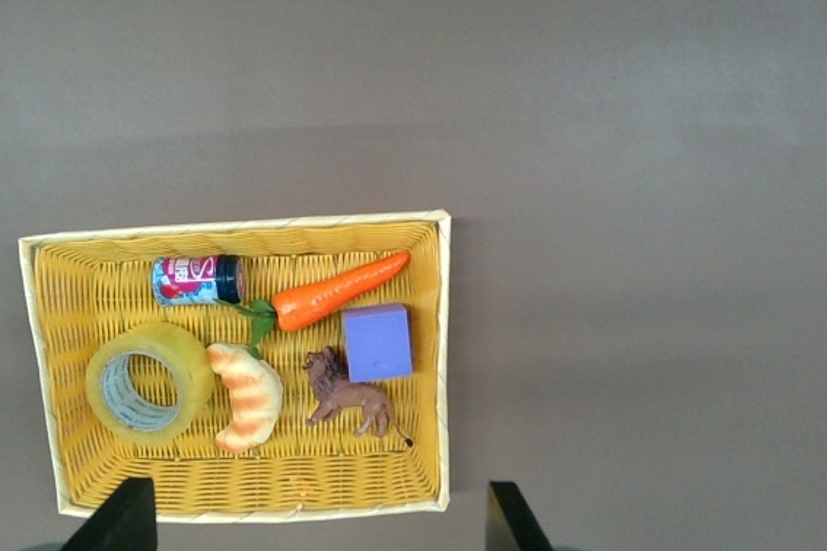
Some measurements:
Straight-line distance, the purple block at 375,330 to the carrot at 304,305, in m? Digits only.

0.074

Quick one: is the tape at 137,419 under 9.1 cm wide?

No.

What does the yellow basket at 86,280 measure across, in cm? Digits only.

38.3

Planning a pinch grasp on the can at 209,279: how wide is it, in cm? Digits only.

4.4

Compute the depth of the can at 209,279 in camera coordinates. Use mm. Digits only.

526

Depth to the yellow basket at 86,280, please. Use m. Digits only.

0.565

